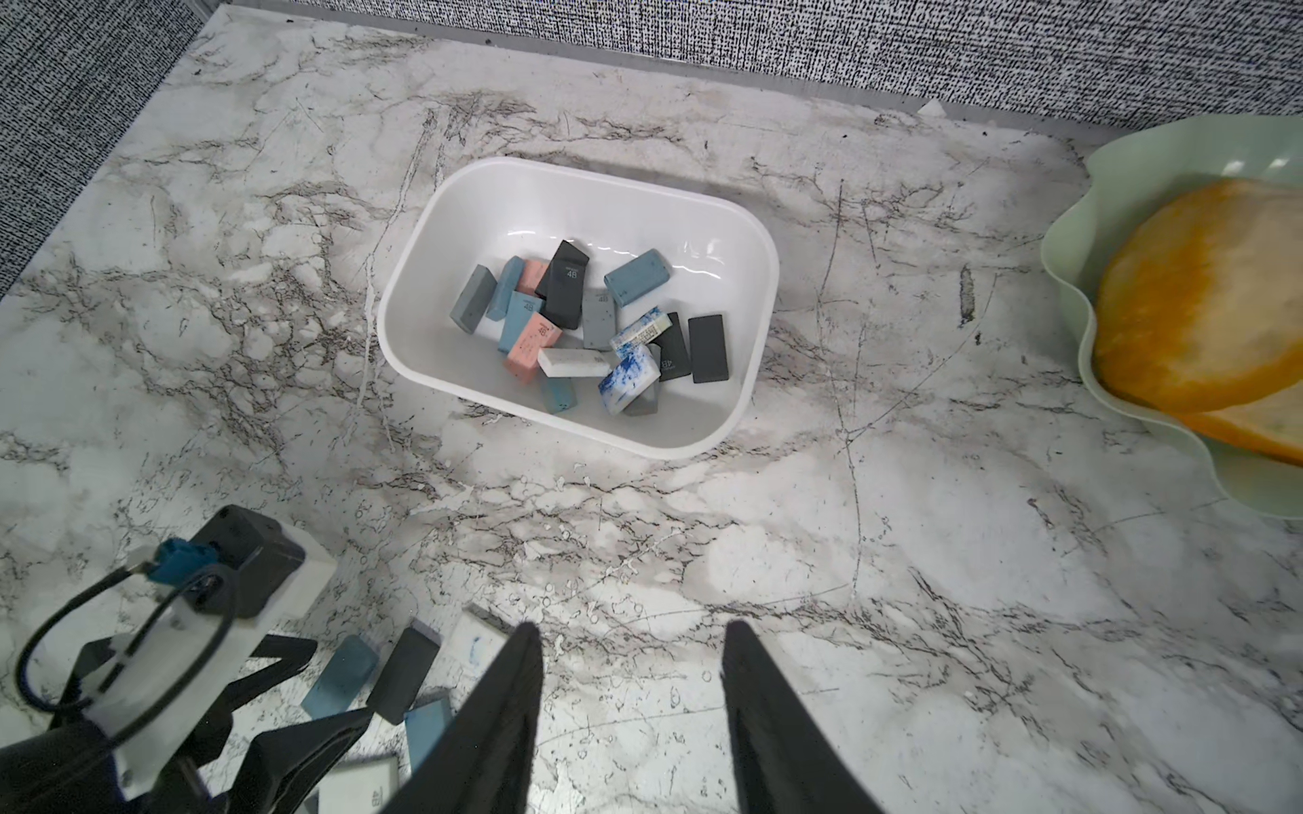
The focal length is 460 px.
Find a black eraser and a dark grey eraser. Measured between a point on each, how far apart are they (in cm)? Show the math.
Black eraser: pixel (703, 326), depth ≈ 33.3 cm
Dark grey eraser: pixel (472, 303), depth ≈ 34.9 cm
Gap across the image ≈ 17.5 cm
Depth gap = 34.9 − 33.3 = 1.6 cm
Total distance = √(gap across the image² + depth gap²) = √(17.5² + 1.6²) = 17.6 cm
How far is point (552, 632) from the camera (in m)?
0.294
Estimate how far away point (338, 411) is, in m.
0.361
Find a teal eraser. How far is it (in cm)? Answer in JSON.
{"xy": [509, 281], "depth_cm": 34.9}
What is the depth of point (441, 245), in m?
0.337
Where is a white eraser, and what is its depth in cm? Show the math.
Pixel: (567, 363)
Edge pixels: (539, 362), (607, 362)
Size in pixels = 607 − 539 = 68 px
Actual size ≈ 4.8 cm
Distance from the camera = focal length × actual size / size in pixels = 460 × 4.8 / 68 = 32.5 cm
